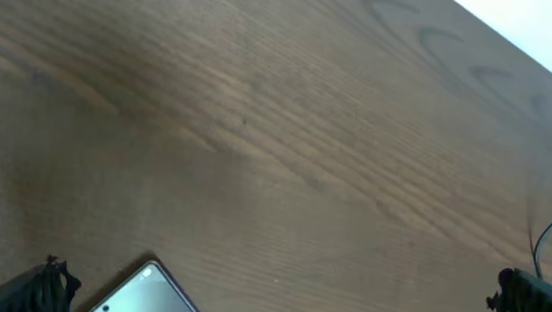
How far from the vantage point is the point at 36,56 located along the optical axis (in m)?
0.296

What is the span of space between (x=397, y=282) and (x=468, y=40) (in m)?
0.374

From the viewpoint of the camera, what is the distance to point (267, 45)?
1.323ft

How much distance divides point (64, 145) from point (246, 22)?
19.2cm

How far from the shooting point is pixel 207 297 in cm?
31.0

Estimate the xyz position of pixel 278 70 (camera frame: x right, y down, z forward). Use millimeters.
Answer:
(2, -79, 401)

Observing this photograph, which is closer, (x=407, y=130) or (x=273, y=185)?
(x=273, y=185)

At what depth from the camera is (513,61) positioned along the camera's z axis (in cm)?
65.2

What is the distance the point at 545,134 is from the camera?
2.090ft

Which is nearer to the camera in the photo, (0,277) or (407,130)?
(0,277)

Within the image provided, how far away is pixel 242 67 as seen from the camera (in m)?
0.382

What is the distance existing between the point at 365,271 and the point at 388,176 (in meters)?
0.100

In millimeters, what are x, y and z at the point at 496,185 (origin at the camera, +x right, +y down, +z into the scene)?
(270, 36, 529)

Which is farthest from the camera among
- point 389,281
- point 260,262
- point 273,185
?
point 389,281

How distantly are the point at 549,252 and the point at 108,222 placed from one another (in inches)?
20.81

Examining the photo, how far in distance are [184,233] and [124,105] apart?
0.100 metres

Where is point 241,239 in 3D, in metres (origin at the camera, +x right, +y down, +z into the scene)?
(-0.026, 0.062, 0.336)

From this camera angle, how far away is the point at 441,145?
1.623ft

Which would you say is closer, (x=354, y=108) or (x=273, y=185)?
(x=273, y=185)

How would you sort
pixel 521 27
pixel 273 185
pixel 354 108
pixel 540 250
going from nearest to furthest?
pixel 273 185, pixel 354 108, pixel 540 250, pixel 521 27

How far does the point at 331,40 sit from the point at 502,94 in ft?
1.000

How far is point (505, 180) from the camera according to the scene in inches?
21.31

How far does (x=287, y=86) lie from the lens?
0.402m
